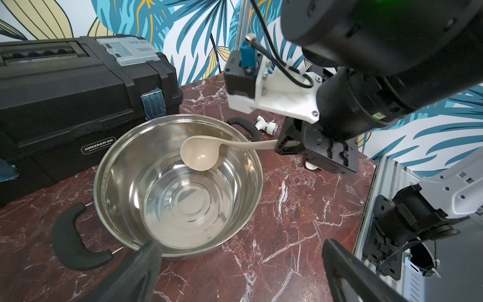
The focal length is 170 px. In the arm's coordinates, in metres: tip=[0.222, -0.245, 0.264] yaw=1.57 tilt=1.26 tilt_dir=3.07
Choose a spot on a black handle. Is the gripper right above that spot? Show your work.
Black handle: at (76, 257)
Where the gripper would land: (207, 301)
Error right in the image ≈ -0.150 m
Error up in the image ≈ 0.021 m
Image right, in the arm's axes = (cos(yaw), sin(yaw)) = (cos(1.57), sin(1.57)) = (0.001, 1.000)
Image up, in the arm's axes = (-sin(yaw), cos(yaw)) = (-1.000, 0.001)
Move = error right · image right + error up · image up = -0.150 · (0.001, 1.000) + 0.021 · (-1.000, 0.001) = (-0.021, -0.150) m
Target = tip + move = (0.222, -0.245) + (-0.021, -0.150) = (0.201, -0.395) m
Length of the move = √((-0.021)² + (-0.150)²) = 0.151 m
Lined up (within 0.02 m)? 0.151 ≥ 0.02, so no
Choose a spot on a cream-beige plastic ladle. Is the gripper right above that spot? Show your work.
Cream-beige plastic ladle: at (200, 147)
Where the gripper would land: (207, 301)
Error right in the image ≈ -0.055 m
Error up in the image ≈ 0.242 m
Image right, in the arm's axes = (cos(yaw), sin(yaw)) = (cos(1.57), sin(1.57)) = (0.001, 1.000)
Image up, in the arm's axes = (-sin(yaw), cos(yaw)) = (-1.000, 0.001)
Move = error right · image right + error up · image up = -0.055 · (0.001, 1.000) + 0.242 · (-1.000, 0.001) = (-0.242, -0.055) m
Target = tip + move = (0.222, -0.245) + (-0.242, -0.055) = (-0.020, -0.300) m
Length of the move = √((-0.242)² + (-0.055)²) = 0.248 m
Lined up (within 0.02 m)? 0.248 ≥ 0.02, so no
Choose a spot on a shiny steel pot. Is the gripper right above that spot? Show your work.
Shiny steel pot: at (175, 204)
Where the gripper would land: (207, 301)
Error right in the image ≈ -0.089 m
Error up in the image ≈ 0.147 m
Image right, in the arm's axes = (cos(yaw), sin(yaw)) = (cos(1.57), sin(1.57)) = (0.001, 1.000)
Image up, in the arm's axes = (-sin(yaw), cos(yaw)) = (-1.000, 0.001)
Move = error right · image right + error up · image up = -0.089 · (0.001, 1.000) + 0.147 · (-1.000, 0.001) = (-0.147, -0.089) m
Target = tip + move = (0.222, -0.245) + (-0.147, -0.089) = (0.075, -0.334) m
Length of the move = √((-0.147)² + (-0.089)²) = 0.172 m
Lined up (within 0.02 m)? 0.172 ≥ 0.02, so no
